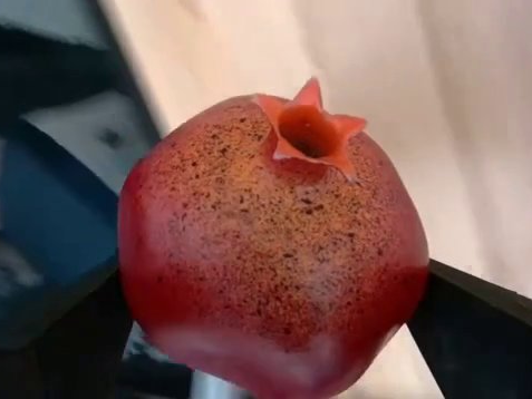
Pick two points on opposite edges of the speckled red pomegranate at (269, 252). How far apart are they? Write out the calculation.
Physical size ≈ 6.6 cm
Edge pixels: (146, 334), (395, 170)
Apparent size = √((395 − 146)² + (334 − 170)²) = 298 px
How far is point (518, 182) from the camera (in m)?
0.137
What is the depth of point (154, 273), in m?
0.074
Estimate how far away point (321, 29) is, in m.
0.147
